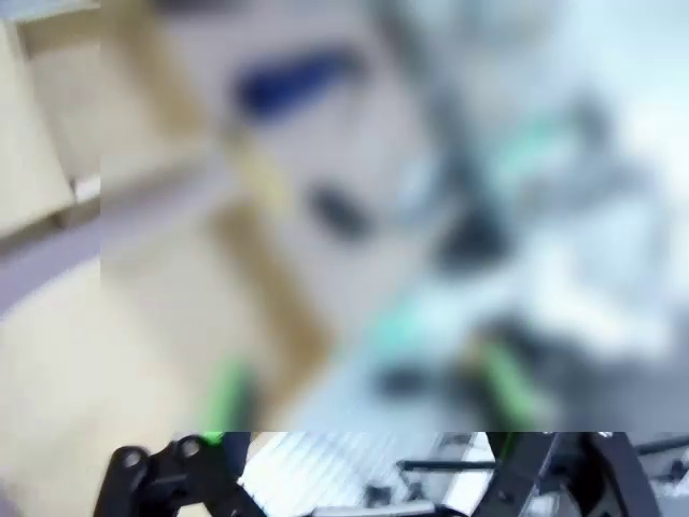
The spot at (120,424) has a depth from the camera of 26.8 cm.
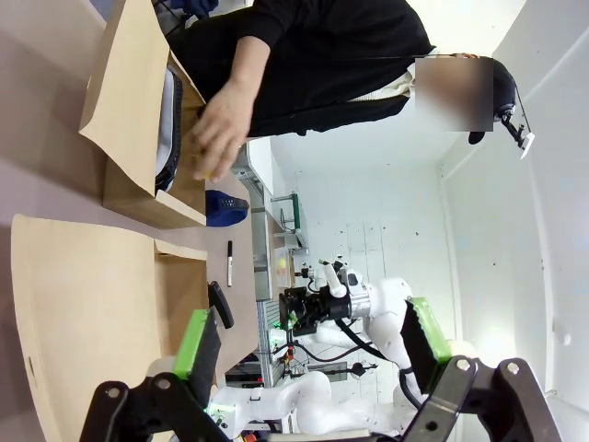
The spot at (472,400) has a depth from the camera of 8.9 cm.
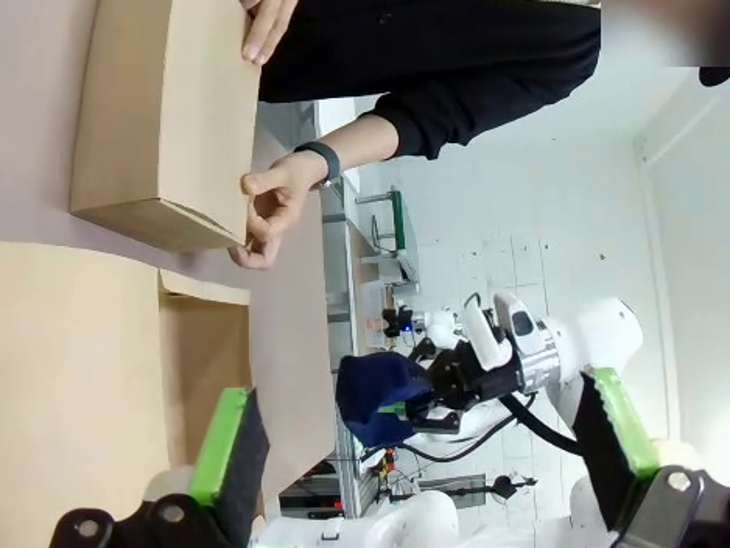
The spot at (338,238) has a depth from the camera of 283.9 cm.
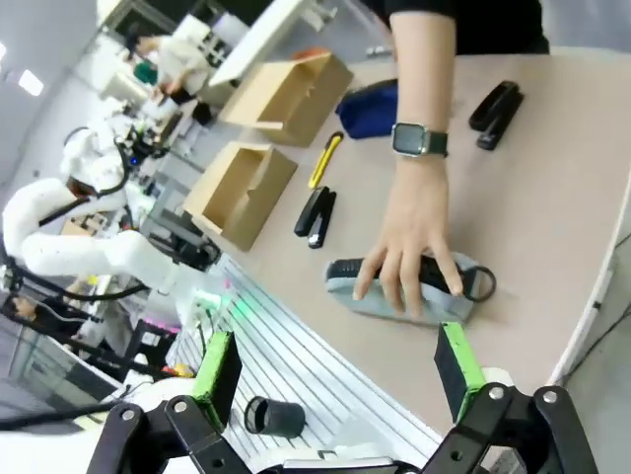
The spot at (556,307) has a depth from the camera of 33.7 cm.
